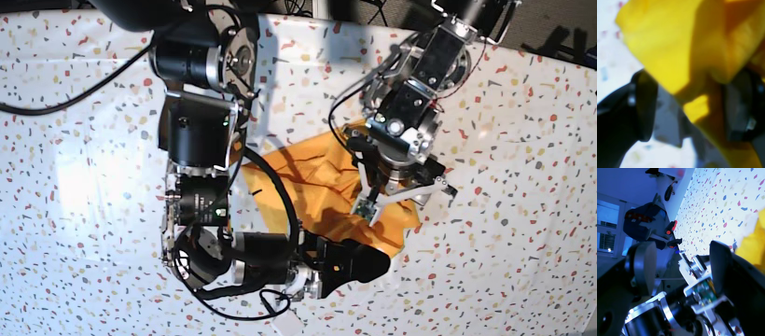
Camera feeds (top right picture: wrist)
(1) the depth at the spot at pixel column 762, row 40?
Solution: 0.102 m
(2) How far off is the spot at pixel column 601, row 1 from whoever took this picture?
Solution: 0.181 m
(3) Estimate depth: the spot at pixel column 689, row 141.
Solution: 0.144 m
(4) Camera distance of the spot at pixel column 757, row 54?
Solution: 0.104 m
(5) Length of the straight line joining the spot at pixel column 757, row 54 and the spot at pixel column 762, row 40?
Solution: 0.009 m
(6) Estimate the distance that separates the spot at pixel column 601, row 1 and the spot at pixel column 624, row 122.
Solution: 0.147 m
